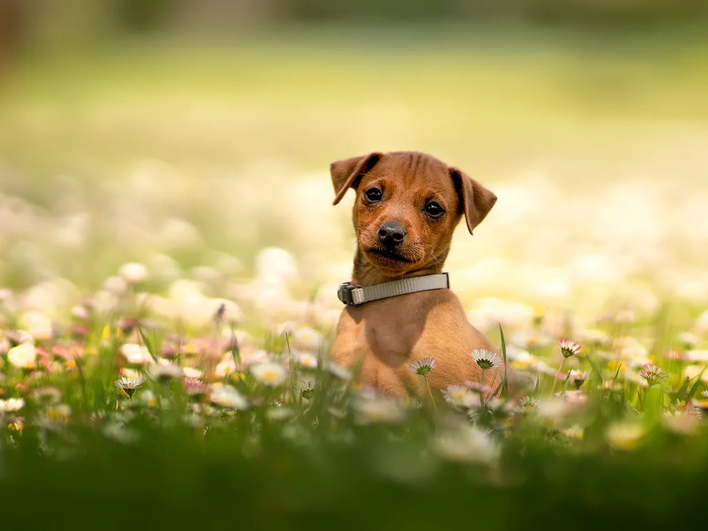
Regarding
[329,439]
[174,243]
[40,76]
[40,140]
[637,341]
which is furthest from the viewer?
[40,76]

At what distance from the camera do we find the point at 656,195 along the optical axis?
36.6 feet

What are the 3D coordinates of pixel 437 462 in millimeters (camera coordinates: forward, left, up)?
(2918, -278, -655)

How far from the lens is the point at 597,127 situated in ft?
50.6

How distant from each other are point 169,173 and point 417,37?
33.3 feet

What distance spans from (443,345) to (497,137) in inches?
437

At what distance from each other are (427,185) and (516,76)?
15511mm

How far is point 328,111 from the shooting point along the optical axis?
54.0 feet

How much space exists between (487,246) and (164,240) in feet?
11.1

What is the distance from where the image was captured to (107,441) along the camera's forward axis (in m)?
3.23

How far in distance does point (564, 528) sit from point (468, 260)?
6281 millimetres

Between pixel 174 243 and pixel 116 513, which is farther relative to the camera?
pixel 174 243

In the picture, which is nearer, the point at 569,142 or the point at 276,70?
the point at 569,142

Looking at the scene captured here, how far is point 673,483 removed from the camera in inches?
117

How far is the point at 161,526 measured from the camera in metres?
2.60

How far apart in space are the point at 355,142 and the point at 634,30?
34.5 feet

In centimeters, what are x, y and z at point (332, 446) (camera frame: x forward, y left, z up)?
(306, 7, -63)

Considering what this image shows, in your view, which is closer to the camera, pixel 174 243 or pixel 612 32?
pixel 174 243

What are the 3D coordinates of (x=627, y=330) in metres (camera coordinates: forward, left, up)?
(6.23, -1.94, -0.46)

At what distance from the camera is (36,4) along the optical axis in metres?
18.8

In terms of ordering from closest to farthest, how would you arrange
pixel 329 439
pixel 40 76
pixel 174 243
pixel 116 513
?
pixel 116 513 < pixel 329 439 < pixel 174 243 < pixel 40 76

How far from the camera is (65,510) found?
103 inches

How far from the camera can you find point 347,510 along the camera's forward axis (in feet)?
8.68
